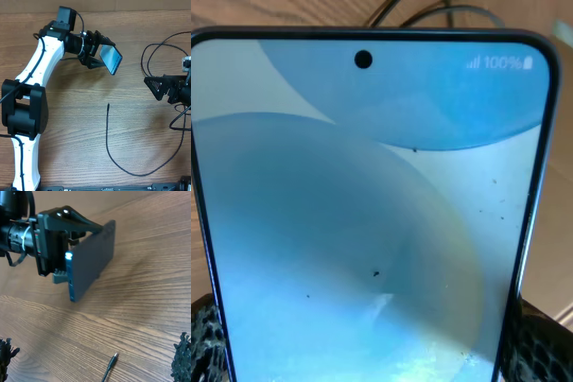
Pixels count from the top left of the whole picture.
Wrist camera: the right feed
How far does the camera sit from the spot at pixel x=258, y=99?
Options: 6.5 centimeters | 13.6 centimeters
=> 6.5 centimeters
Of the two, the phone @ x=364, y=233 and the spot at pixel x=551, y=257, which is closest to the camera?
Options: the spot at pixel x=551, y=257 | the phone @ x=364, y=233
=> the phone @ x=364, y=233
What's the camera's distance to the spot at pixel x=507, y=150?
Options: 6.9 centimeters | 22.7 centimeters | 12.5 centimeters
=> 6.9 centimeters
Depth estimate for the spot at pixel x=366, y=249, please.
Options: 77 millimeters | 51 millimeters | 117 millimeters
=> 77 millimeters
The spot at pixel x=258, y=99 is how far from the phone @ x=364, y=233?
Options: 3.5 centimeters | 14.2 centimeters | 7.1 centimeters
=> 3.5 centimeters
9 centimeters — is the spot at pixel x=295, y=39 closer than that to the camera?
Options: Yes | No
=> Yes
